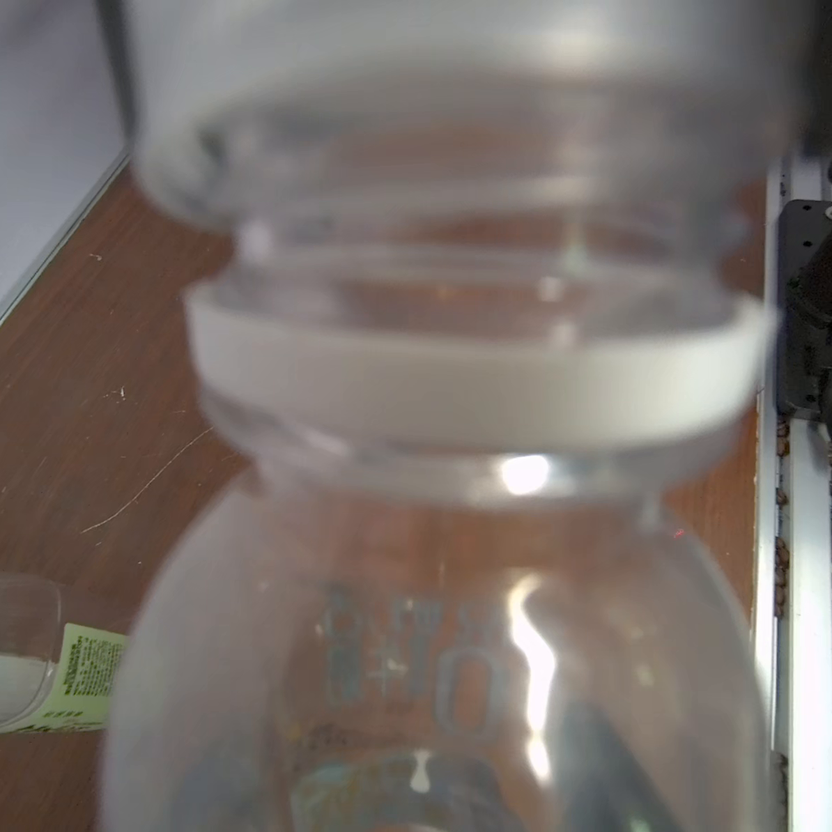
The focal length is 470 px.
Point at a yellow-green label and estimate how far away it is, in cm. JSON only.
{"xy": [72, 709], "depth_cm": 23.2}
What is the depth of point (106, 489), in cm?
38.3
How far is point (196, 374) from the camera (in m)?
0.422
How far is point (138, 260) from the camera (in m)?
0.506
